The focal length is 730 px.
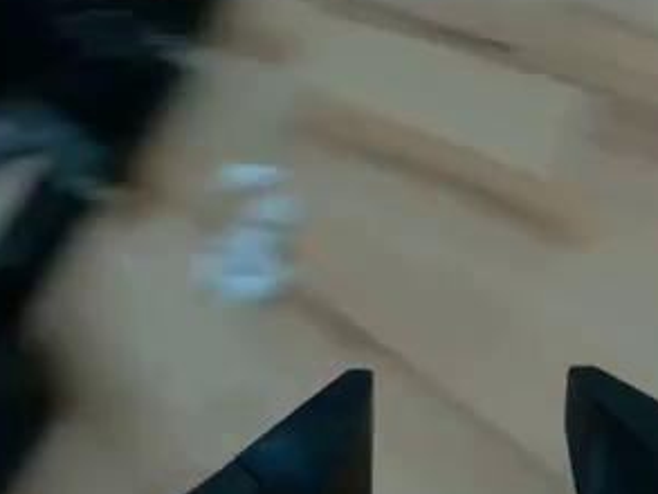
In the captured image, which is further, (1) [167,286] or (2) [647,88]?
(1) [167,286]

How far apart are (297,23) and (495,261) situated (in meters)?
0.228

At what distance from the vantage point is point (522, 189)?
29.5 centimetres

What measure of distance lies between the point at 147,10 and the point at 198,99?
0.290 feet

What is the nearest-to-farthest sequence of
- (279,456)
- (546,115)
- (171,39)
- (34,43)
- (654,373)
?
(279,456), (654,373), (546,115), (34,43), (171,39)

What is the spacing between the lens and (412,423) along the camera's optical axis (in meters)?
0.285

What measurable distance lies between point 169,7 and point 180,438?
0.990ft

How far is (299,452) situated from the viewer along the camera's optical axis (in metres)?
0.075

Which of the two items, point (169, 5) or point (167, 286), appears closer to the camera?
point (167, 286)

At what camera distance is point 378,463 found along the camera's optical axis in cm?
28.7

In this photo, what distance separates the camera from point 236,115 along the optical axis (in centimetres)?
45.0

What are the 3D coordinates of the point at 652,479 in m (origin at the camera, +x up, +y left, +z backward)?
(-0.025, -0.034, -0.073)

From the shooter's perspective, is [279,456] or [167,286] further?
[167,286]

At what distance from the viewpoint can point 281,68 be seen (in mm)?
438

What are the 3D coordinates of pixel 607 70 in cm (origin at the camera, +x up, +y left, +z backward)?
(7.3, -11.5, -29.1)

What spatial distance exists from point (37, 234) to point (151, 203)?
0.301ft

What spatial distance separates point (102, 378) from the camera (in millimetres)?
431

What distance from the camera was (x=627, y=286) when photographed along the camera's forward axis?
0.249 m

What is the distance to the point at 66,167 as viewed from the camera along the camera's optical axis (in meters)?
0.509

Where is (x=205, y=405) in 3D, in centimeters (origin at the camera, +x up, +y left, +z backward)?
(-7.8, 6.0, -36.6)

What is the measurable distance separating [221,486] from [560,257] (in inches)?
8.89

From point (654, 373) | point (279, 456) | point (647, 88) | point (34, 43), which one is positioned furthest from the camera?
point (34, 43)

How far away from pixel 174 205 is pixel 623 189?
27.7 cm
